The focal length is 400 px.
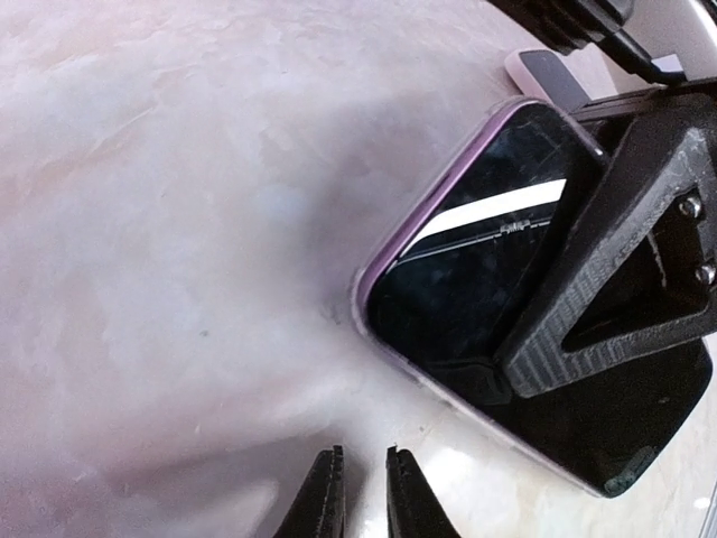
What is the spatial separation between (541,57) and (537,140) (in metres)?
0.190

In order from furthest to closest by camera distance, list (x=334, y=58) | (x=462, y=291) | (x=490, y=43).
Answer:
(x=490, y=43) > (x=334, y=58) > (x=462, y=291)

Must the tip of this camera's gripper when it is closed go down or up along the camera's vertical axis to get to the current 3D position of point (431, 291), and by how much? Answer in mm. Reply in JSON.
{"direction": "up", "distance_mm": 46}

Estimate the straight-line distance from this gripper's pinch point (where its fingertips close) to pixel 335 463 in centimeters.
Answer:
1.1

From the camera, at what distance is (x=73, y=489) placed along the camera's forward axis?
0.221 ft

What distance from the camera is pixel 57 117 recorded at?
0.093 meters

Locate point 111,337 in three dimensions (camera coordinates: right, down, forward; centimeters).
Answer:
(-6.2, 1.7, 8.4)

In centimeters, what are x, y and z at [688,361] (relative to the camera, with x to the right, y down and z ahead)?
(11.3, 3.2, 10.1)

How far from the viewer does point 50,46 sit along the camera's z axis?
0.319 ft

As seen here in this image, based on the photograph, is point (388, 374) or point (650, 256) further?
point (388, 374)

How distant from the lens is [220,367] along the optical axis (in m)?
0.094

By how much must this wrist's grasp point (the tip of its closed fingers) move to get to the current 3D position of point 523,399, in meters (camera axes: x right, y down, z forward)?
(0.043, -0.016, 0.002)

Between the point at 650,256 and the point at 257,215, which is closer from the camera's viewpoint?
the point at 650,256

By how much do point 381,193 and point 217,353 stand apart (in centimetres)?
7.6

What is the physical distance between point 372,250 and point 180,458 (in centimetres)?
8.3

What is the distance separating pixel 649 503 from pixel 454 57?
0.271m

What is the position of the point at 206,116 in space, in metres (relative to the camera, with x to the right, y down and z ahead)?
(-0.050, -0.050, 0.116)

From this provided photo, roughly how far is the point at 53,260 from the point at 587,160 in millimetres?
140

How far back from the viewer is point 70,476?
6.8cm

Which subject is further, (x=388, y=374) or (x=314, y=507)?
(x=388, y=374)

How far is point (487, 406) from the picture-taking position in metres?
0.096

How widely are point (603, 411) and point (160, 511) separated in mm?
127

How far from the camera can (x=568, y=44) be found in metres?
0.088

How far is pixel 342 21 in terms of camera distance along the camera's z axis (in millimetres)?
162

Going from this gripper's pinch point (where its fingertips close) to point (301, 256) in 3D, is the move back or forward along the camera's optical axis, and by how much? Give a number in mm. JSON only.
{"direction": "forward", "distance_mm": 20}

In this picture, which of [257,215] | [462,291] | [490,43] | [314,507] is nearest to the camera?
[314,507]

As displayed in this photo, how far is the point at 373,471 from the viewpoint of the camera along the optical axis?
10.1cm
